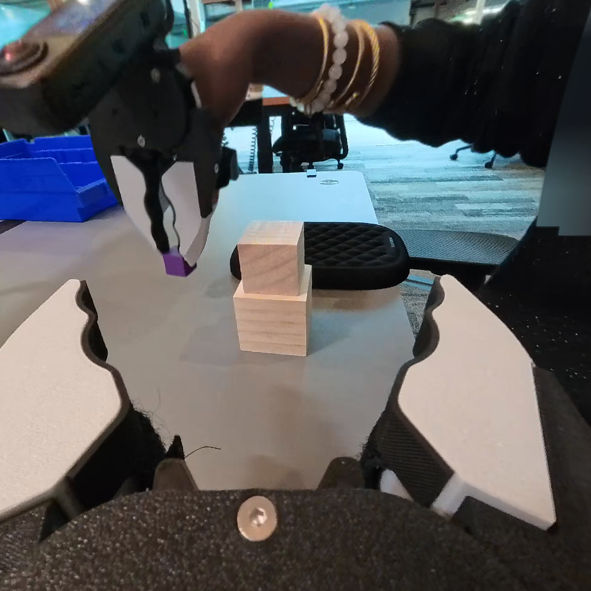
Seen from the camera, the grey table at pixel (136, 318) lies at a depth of 11.4 in.
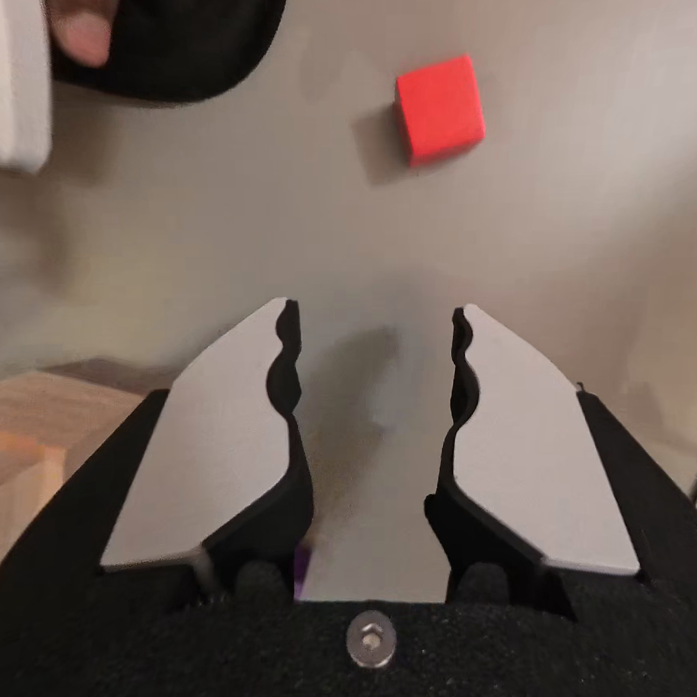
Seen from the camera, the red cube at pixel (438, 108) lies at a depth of 5.4 in.
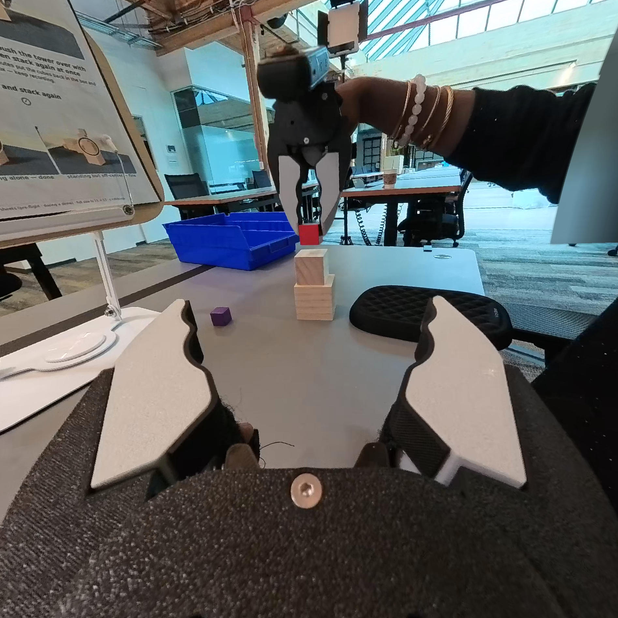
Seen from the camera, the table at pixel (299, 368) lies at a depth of 10.9 in.
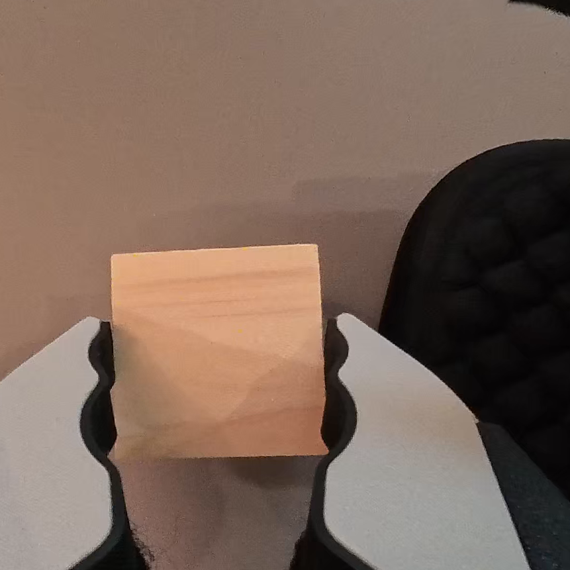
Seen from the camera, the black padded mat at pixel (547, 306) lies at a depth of 6.8 in.
